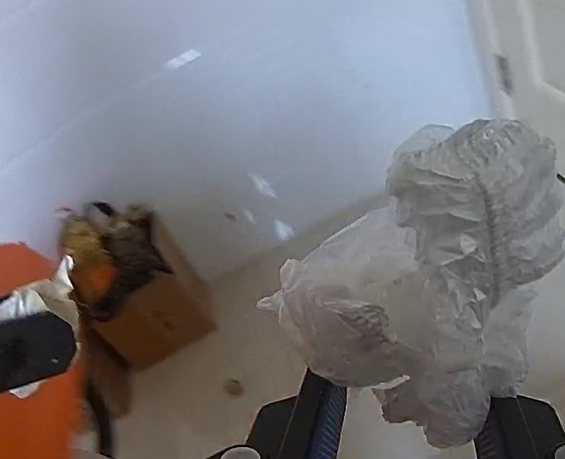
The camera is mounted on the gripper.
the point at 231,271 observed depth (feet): 5.0
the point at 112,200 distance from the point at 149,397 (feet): 1.7
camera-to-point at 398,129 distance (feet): 4.7
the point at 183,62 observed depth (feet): 3.9
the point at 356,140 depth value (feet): 4.6
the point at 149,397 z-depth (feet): 4.2
